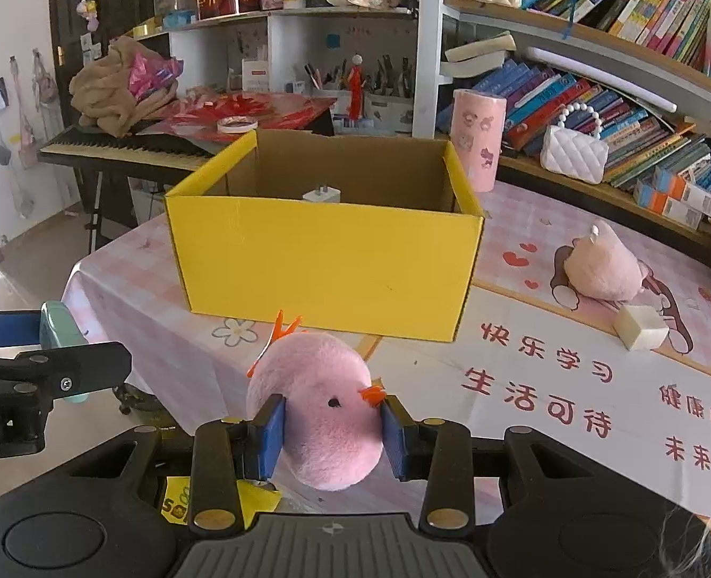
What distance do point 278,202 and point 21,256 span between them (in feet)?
7.972

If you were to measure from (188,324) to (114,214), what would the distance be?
6.927 ft

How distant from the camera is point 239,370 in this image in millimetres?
294

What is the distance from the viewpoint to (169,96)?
0.952 meters

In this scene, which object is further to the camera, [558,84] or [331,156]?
[558,84]

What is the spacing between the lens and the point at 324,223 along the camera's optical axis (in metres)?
0.274

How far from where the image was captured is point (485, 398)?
28.2 cm

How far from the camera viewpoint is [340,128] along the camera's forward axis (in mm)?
861

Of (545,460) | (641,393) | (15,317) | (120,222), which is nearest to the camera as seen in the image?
(545,460)

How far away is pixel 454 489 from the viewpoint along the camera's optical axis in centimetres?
6.4

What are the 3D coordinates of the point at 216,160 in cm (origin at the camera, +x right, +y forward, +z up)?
(-13.1, 35.0, 12.5)

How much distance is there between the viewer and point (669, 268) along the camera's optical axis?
0.486 meters

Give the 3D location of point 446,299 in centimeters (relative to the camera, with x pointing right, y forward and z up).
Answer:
(7.0, 30.2, -0.8)

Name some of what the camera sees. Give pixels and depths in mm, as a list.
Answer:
- paler pink plush (602, 268): 359 mm
- pink plush chick (318, 409): 131 mm

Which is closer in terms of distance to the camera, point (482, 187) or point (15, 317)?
point (15, 317)

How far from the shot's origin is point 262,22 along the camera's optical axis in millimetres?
1024

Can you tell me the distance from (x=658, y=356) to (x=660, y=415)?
8.9 cm

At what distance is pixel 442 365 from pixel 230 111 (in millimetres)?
729
